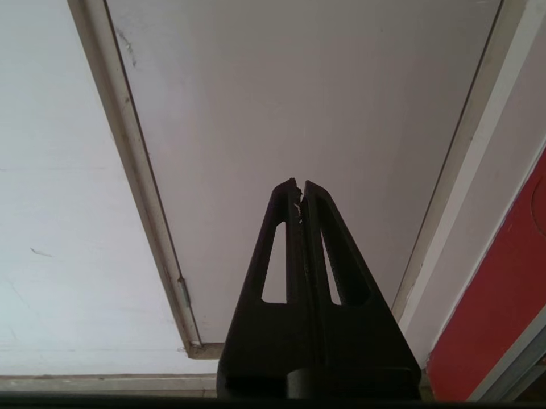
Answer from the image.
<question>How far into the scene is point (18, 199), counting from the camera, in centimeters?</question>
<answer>63.2 cm</answer>
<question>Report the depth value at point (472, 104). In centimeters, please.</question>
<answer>57.3 cm</answer>
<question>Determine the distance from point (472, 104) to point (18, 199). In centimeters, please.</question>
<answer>76.7 cm</answer>
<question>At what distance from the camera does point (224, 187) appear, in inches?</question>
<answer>26.1 in</answer>
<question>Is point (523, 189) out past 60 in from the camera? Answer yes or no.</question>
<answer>no</answer>
